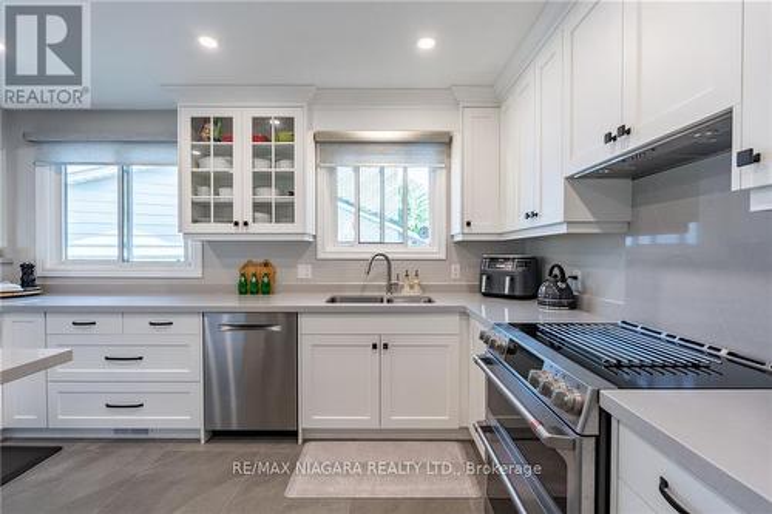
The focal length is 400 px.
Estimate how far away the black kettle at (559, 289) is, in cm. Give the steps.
Opposite edges: (556, 263), (556, 308)
True span ≈ 25.3 cm
Span in pixels = 308 - 263 = 45 px
Depth = focal length · true span / span in pixels = 400 · 25.3 / 45 = 224.9 cm
